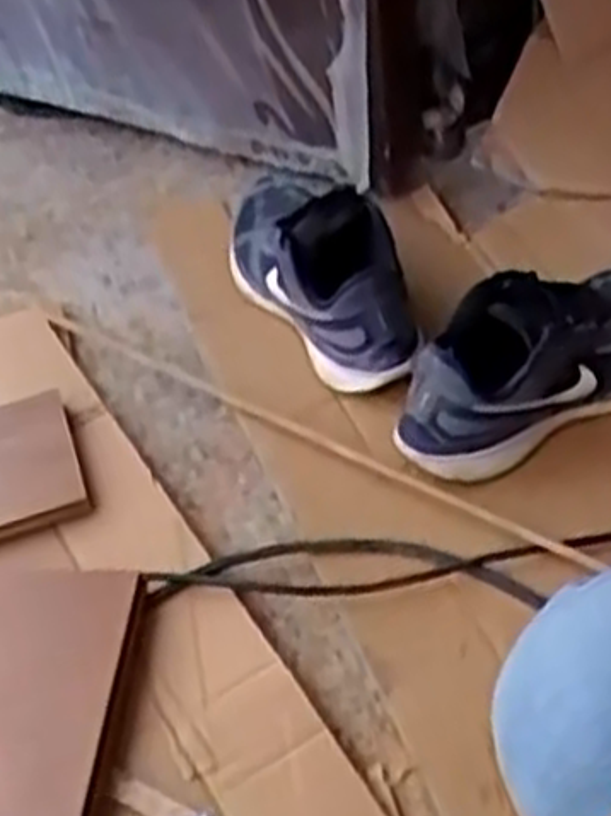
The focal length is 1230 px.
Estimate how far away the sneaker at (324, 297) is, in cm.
107.1
